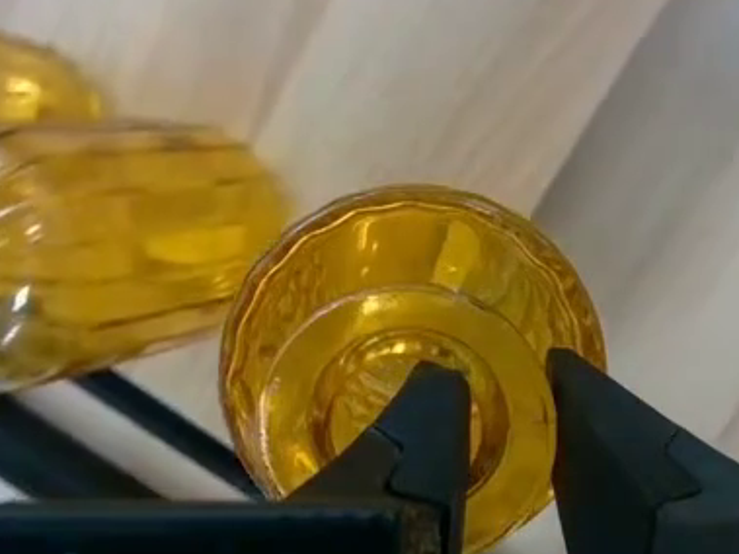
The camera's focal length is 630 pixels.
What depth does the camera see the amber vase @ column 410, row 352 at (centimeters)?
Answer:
10.3 cm
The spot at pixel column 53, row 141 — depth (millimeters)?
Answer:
146 mm
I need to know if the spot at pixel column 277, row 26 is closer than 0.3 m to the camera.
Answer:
yes
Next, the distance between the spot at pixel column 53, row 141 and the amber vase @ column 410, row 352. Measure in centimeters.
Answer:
9.5 cm
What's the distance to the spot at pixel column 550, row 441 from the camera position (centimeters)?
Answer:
9.1 cm
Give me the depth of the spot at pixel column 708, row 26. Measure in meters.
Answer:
0.204 m
